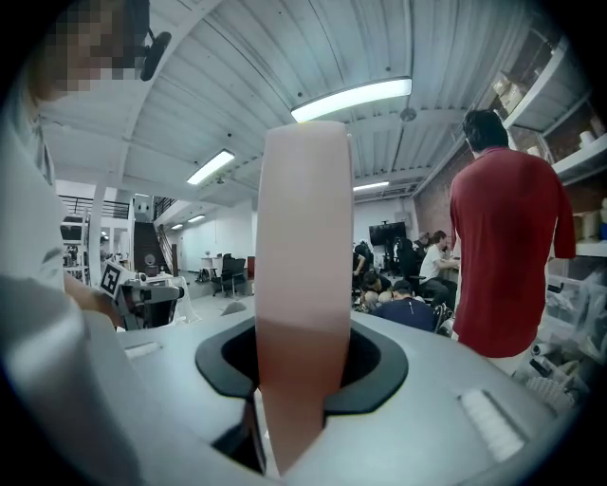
Between point (432, 226) and point (366, 235), the object deeper in the scene is point (366, 235).
The scene depth at point (412, 247) is 2.00 metres.
The distance from the camera to point (203, 303) is 2.88 metres.
